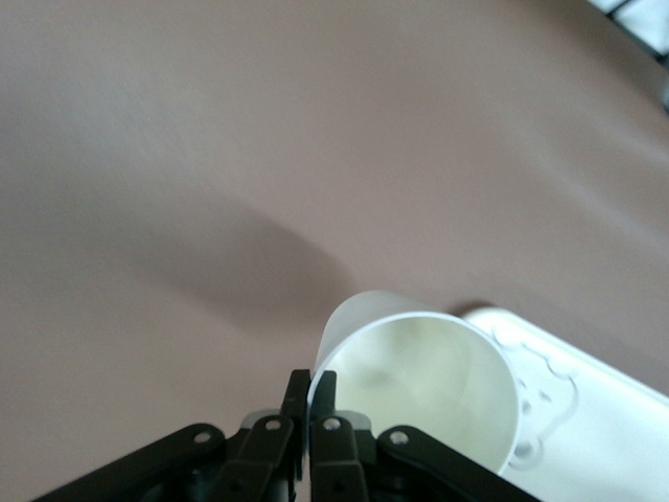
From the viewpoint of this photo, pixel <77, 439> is 284 mm away.
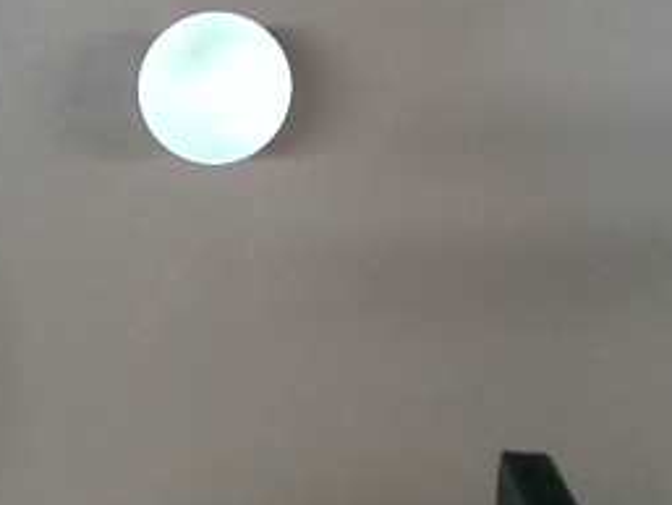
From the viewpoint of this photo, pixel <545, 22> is 598 mm away.
